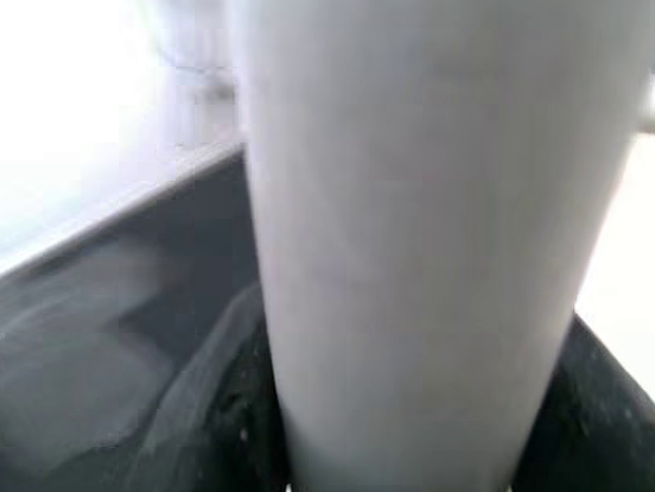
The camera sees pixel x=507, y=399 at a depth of 5.4 centimeters.
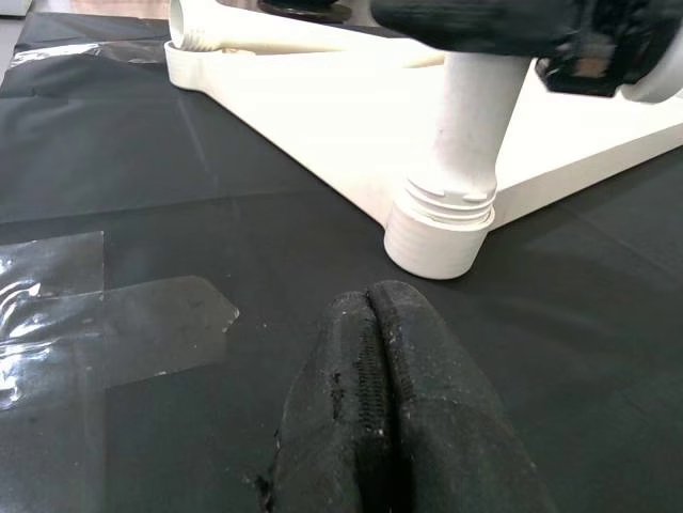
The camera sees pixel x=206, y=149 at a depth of 32.5 centimeters.
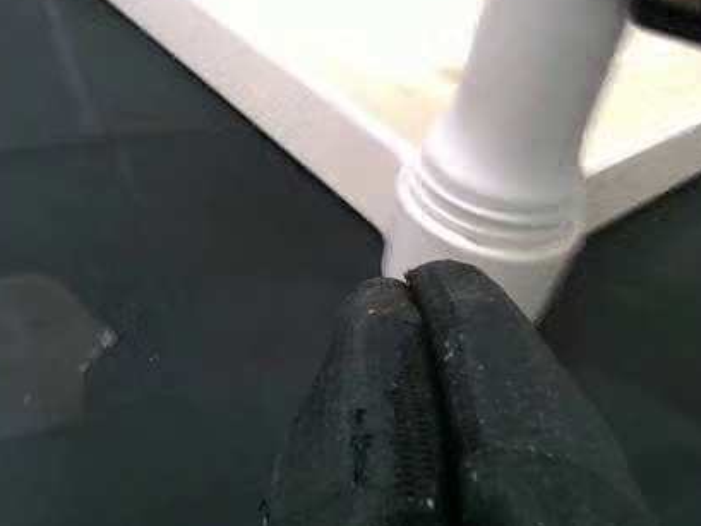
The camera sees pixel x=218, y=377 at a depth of 18.4 centimeters.
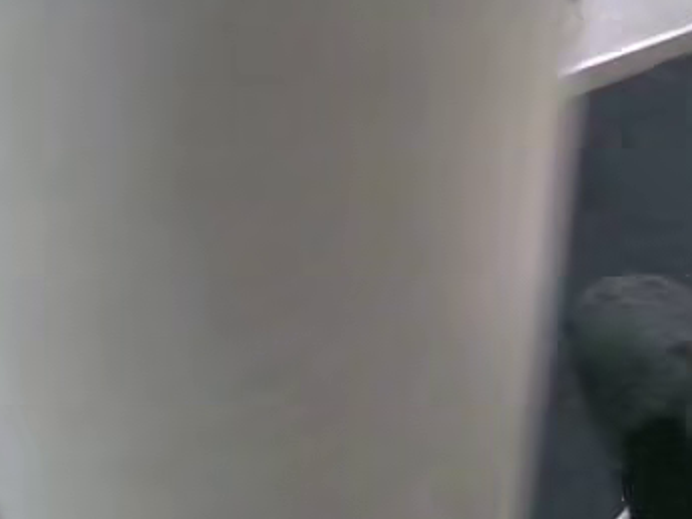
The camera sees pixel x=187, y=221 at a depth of 4.8 centimeters.
